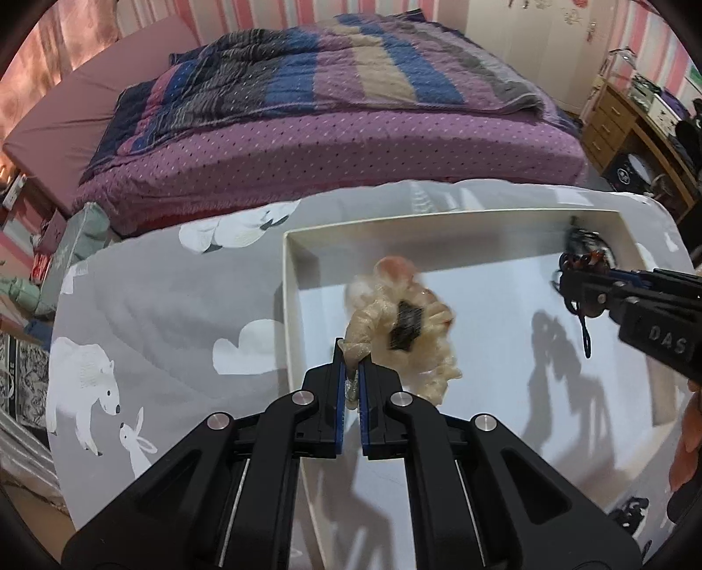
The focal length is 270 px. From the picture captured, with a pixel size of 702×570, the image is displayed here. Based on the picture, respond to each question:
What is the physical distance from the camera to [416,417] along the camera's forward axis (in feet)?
0.217

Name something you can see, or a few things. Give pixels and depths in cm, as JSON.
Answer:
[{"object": "grey cloth", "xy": [176, 307], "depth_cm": 17.2}, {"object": "shallow white tray", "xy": [292, 316], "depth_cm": 14.8}, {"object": "cream scrunchie", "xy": [406, 325], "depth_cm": 13.8}]

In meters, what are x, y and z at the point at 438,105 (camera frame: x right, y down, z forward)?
(0.278, -0.553, 0.701)

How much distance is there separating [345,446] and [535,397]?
5.12 inches

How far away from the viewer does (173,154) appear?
2.325ft

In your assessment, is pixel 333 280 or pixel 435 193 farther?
pixel 435 193

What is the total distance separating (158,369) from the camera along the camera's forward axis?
0.153m

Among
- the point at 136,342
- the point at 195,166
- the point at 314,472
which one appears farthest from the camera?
the point at 195,166

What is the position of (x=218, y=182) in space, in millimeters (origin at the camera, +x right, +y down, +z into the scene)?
(-432, -318, 774)

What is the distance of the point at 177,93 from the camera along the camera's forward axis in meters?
0.830

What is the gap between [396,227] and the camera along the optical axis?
0.542 feet

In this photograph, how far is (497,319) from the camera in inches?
6.51

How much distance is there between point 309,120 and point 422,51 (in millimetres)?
778

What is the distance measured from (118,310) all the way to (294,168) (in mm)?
710

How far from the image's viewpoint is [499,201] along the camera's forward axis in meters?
0.210

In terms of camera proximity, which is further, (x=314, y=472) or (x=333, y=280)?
(x=333, y=280)

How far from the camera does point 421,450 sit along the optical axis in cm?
5.4

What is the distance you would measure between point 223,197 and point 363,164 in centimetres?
48.5
